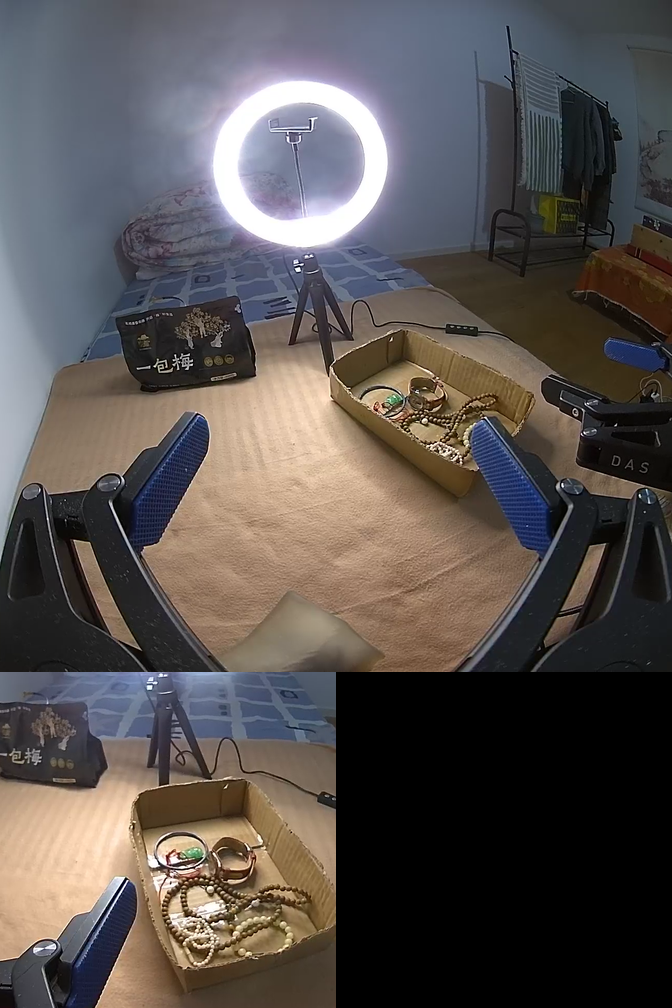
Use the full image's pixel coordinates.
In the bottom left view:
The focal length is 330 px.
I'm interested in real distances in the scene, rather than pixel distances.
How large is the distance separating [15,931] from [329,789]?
0.534 meters

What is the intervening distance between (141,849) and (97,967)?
12.15 inches

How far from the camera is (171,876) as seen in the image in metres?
0.400

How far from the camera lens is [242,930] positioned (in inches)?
13.03

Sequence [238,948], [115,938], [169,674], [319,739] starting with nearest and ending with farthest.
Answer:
1. [115,938]
2. [238,948]
3. [169,674]
4. [319,739]

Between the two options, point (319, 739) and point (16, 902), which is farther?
point (319, 739)

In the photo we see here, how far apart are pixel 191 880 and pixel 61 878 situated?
16.6cm

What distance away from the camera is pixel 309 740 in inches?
27.30

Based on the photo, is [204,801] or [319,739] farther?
[319,739]

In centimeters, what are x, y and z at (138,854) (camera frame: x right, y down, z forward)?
(-3.3, 1.6, 36.9)

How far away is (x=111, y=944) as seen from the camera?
0.101 m

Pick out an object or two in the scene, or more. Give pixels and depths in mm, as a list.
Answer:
- small tripod (164, 720): 473 mm
- green pendant (193, 853): 416 mm
- shallow cardboard box (291, 849): 366 mm
- black snack bag (44, 747): 544 mm

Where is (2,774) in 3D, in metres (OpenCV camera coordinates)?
(-0.344, -0.118, 0.608)

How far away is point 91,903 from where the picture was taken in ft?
1.252

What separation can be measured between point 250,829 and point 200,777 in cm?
16.6

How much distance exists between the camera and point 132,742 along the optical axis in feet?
2.244

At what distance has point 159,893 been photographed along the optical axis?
384 millimetres

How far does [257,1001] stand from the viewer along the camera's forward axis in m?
0.281
